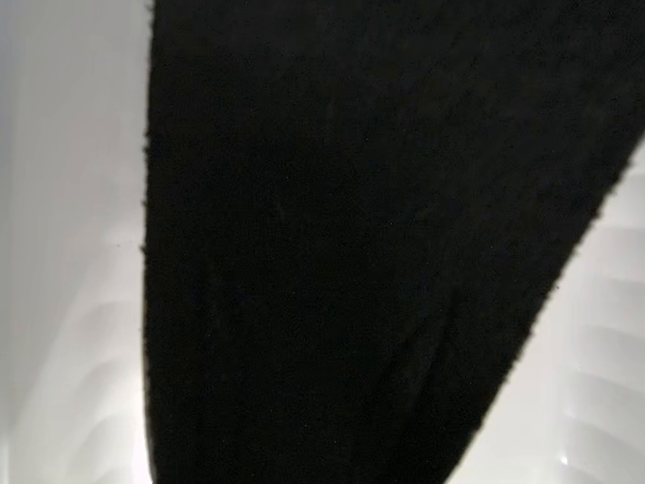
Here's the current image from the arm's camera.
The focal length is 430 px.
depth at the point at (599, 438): 20.7cm.
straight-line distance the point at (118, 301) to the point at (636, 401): 21.7cm.
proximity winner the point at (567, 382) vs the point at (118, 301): The point at (118, 301).
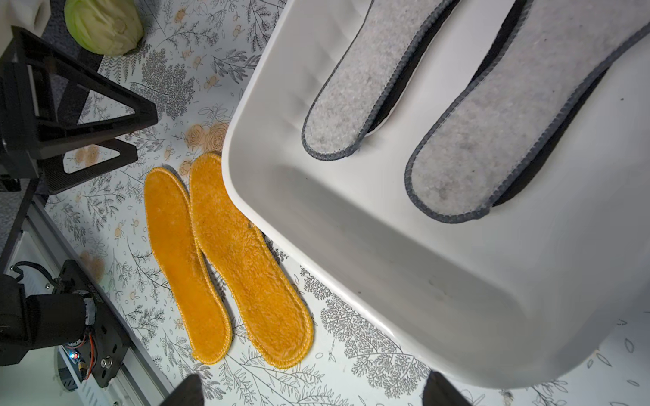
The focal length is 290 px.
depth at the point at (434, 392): 8.8cm.
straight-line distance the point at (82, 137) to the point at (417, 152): 22.2cm.
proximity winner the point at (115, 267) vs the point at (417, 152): The point at (417, 152).
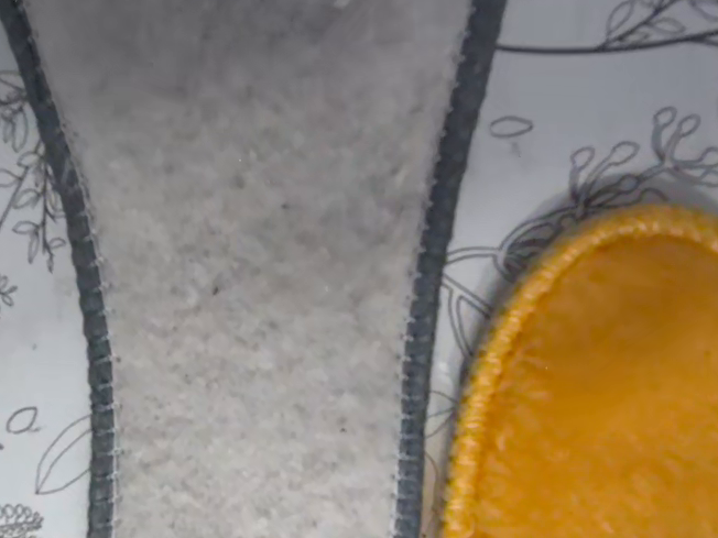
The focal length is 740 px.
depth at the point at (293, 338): 12.8cm.
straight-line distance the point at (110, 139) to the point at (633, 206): 8.5cm.
